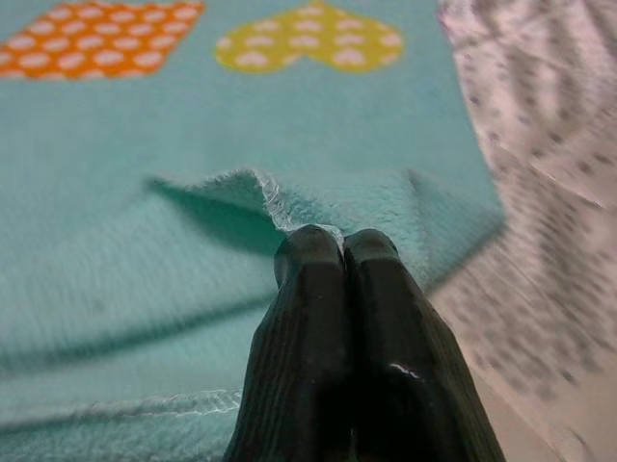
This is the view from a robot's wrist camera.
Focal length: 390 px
how far away is the spot at pixel (565, 424) from the camera in this shot Answer: From the viewpoint of this photo, the spot at pixel (565, 424) is 10.7 cm away.
For this image, determine the depth of the spot at pixel (564, 142). Answer: Looking through the camera, the spot at pixel (564, 142) is about 18.6 cm away.
From where the camera sits, does the spot at pixel (73, 61) lie nearer than the spot at pixel (147, 275)? Answer: No.
Is the spot at pixel (162, 289) farther from the camera than the spot at pixel (548, 232), or is it the other way around? Answer: Comparing the spot at pixel (548, 232) and the spot at pixel (162, 289), the more distant object is the spot at pixel (548, 232).
Could you estimate how far the spot at pixel (409, 155) is from the camera? Answer: Looking through the camera, the spot at pixel (409, 155) is about 17.2 cm away.
